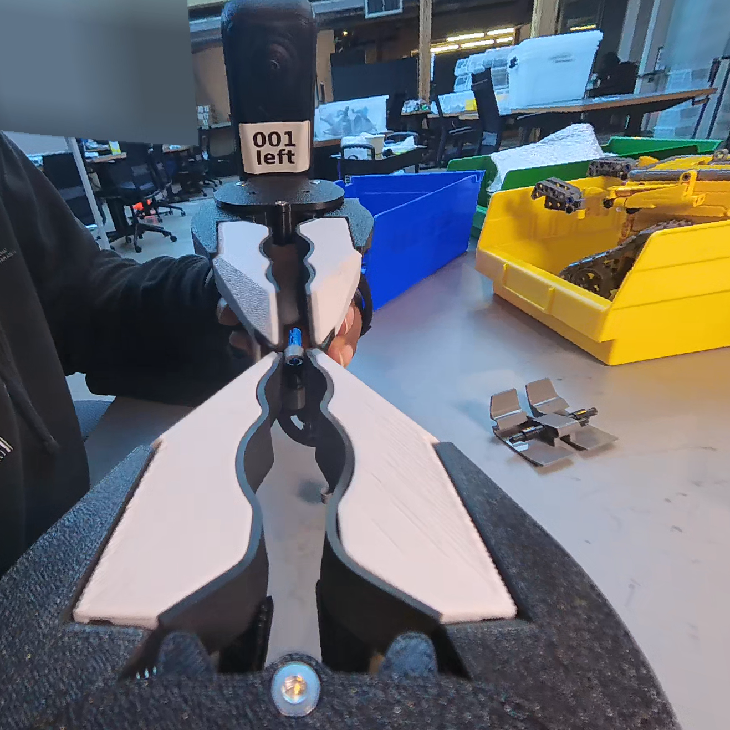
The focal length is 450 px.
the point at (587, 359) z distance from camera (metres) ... 0.387
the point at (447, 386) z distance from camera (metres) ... 0.360
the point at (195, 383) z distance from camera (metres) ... 0.356
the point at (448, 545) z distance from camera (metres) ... 0.074
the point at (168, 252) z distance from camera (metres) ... 3.876
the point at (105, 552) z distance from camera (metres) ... 0.064
